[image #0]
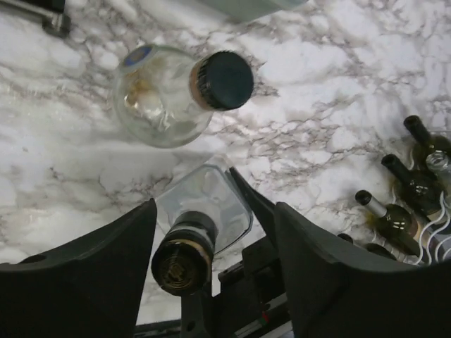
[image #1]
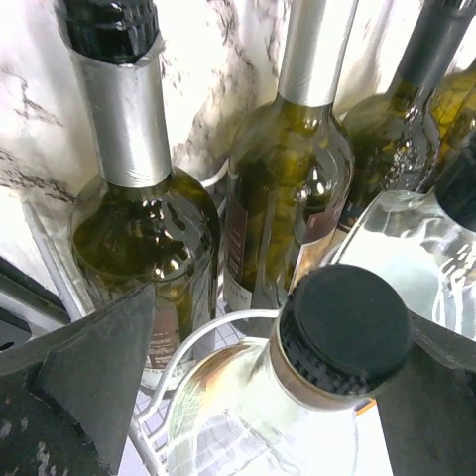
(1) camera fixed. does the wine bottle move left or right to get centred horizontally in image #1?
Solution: Right.
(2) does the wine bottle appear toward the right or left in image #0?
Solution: Right.
